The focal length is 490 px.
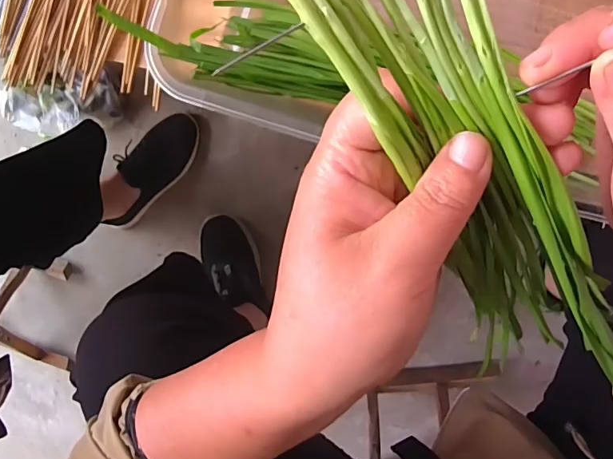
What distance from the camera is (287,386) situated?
0.621 ft

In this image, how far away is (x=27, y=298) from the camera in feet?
2.96

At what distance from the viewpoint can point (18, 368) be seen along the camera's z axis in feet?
3.15

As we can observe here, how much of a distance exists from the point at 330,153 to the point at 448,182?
0.04 meters

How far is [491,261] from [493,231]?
0.02 metres

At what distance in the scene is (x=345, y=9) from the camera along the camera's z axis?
14.0 cm

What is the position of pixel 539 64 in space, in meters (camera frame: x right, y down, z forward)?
(0.077, -0.051, 0.141)

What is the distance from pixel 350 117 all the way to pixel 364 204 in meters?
0.03

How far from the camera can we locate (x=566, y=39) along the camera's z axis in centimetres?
13.7

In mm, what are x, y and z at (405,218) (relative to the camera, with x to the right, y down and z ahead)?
(33, -3, 164)

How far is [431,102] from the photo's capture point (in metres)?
0.16

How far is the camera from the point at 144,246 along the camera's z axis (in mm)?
860

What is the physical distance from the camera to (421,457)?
0.38 m

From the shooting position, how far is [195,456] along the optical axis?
0.757 feet

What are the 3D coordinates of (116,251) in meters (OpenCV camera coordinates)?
(-0.350, 0.054, 0.870)
